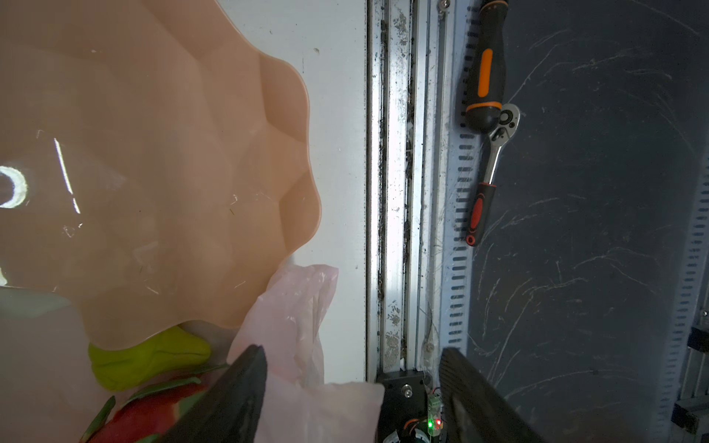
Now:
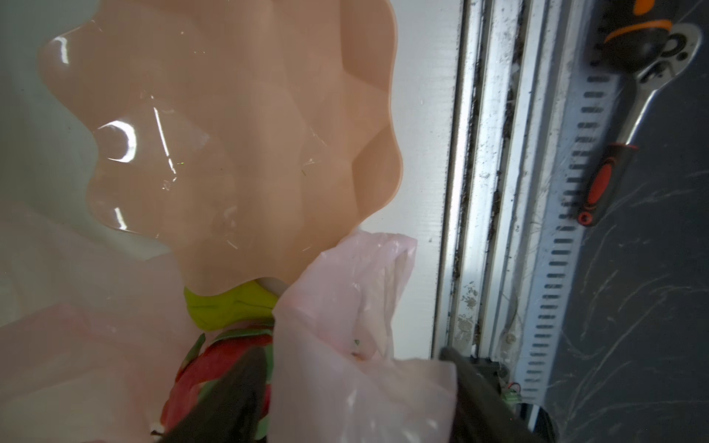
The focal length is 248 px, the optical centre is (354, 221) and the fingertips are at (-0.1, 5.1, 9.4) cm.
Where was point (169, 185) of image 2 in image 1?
[72, 230]
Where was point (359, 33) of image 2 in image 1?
[279, 95]
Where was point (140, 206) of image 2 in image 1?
[30, 257]
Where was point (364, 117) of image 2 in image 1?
[287, 163]
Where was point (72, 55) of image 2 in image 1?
out of view
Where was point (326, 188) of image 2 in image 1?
[255, 226]
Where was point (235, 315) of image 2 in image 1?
[154, 367]
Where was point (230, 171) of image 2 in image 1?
[150, 213]
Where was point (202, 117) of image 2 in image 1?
[117, 158]
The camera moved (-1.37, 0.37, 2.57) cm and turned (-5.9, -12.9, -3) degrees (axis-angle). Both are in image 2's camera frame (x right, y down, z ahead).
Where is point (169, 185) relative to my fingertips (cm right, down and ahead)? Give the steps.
Match in image 1: (72, 230)
Lens distortion: small, but non-square pixels can throw off triangulation
Estimated depth ≈ 21.7 cm
Right of the camera ≈ -16.2 cm
Down from the camera ≈ -3.0 cm
Offset = (right, down, depth) - fingertips = (-16.2, -3.0, 21.7) - (-0.1, 5.1, 9.4) = (-16.1, -8.1, 12.3) cm
Would the fingertips close on that exact spot? no
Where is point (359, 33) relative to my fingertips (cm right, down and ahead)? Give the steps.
Match in image 1: (279, 95)
Lens distortion: small
Corrected for the turn = (279, 95) rotated by (5.9, 12.9, 3) degrees = (342, 64)
Shift in y = 64 - 33 = 31 px
Pixels from centre = 64 - 221 = -157 px
Depth = (focal length · move down - pixels from centre · move ahead) / shift = (248 · 0.37 - (-157) · 2.57) / 31 = (91.76 - (-403.49)) / 31 = 495.25 / 31 = 16.0 cm
Right of the camera ≈ 0.4 cm
Down from the camera ≈ -11.3 cm
Offset = (right, down, depth) - fingertips = (0.4, -11.3, 16.0) - (-0.1, 5.1, 9.4) = (0.5, -16.4, 6.6) cm
Would the fingertips close on that exact spot? no
